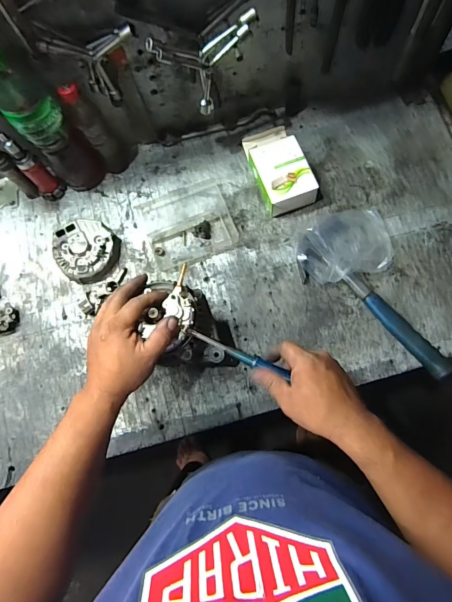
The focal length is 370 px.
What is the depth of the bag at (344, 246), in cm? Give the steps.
Endpoints: (295, 257), (388, 235)
True span ~ 17.1 cm
Apparent span = sqrt((388 - 295)**2 + (257 - 235)**2) = 96 px
Distance = focal length * true span / apparent span = 370 * 17.1 / 96 = 65.9 cm
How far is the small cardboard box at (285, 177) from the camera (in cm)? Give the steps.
Endpoints: (267, 130), (297, 209)
True span ~ 16.2 cm
Apparent span = sqrt((297 - 267)**2 + (209 - 130)**2) = 85 px
Distance = focal length * true span / apparent span = 370 * 16.2 / 85 = 70.5 cm
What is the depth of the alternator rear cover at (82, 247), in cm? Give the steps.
Endpoints: (52, 250), (120, 250)
True span ~ 12.6 cm
Apparent span = 120 - 52 = 68 px
Distance = focal length * true span / apparent span = 370 * 12.6 / 68 = 68.6 cm
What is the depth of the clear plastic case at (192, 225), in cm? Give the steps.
Endpoints: (146, 246), (229, 212)
True span ~ 17.2 cm
Apparent span = sqrt((229 - 146)**2 + (246 - 212)**2) = 90 px
Distance = focal length * true span / apparent span = 370 * 17.2 / 90 = 70.7 cm
